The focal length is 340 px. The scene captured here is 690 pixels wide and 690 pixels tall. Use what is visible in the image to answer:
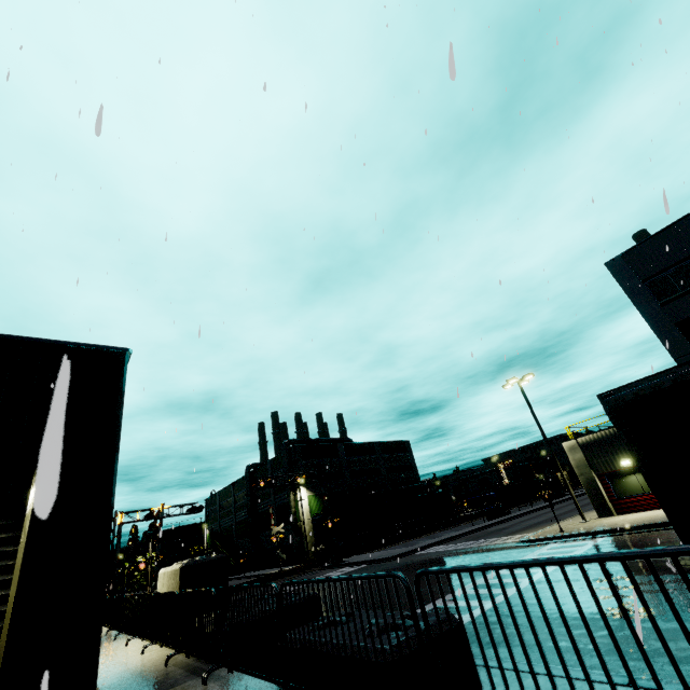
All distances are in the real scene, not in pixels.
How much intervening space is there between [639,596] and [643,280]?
91.6ft

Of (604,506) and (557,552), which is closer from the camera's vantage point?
(557,552)

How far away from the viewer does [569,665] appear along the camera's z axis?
635 cm

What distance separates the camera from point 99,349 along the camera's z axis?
614cm

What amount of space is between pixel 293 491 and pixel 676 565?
172 ft

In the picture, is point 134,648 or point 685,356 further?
point 685,356

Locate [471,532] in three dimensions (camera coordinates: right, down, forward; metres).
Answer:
(13.05, 19.26, 35.53)

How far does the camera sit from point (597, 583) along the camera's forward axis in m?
10.5

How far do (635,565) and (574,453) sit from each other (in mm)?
13682

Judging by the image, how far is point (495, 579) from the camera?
14062 millimetres

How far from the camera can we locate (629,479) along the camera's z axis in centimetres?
2152

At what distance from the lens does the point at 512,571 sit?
6.14 ft

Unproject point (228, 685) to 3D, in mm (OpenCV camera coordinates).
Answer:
(-1425, 4144, 4203)

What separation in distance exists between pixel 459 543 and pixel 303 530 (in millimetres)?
23887

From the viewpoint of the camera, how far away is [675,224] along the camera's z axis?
21.3 metres

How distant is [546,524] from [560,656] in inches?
1316

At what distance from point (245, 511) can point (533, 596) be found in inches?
2323

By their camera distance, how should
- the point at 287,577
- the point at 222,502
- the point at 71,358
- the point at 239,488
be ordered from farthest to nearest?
the point at 222,502, the point at 239,488, the point at 287,577, the point at 71,358

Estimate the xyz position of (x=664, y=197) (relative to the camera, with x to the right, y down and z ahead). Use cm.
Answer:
(270, -124, 291)

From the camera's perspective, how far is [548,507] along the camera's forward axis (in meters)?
45.7

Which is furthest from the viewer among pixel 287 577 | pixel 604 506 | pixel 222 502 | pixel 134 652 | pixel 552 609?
pixel 222 502

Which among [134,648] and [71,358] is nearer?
[71,358]

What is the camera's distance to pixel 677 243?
69.4ft
